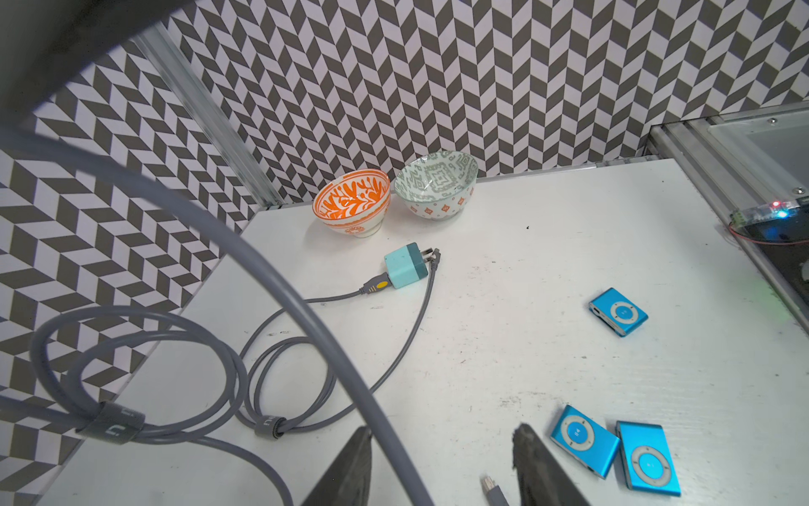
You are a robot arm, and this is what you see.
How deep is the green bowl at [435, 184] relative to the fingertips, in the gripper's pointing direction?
0.379 m
